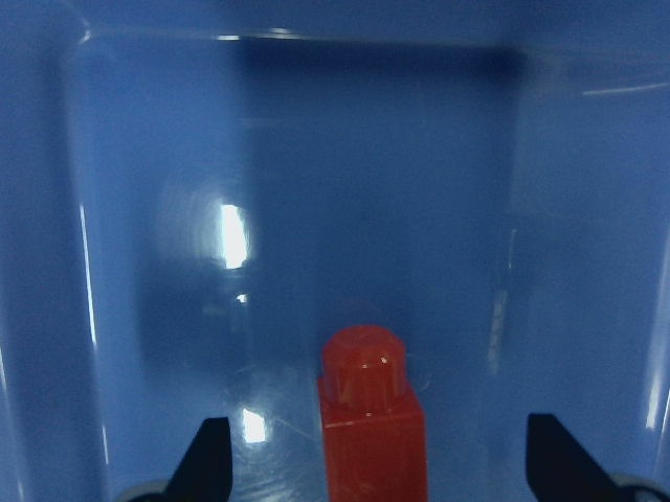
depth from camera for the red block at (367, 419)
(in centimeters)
14.1 centimeters
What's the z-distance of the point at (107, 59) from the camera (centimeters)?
13.4 centimeters
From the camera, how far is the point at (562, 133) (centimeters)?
15.7 centimeters
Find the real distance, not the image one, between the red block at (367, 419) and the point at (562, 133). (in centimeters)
10.9 centimeters
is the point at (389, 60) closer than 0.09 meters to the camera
no
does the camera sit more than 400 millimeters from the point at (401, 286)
no
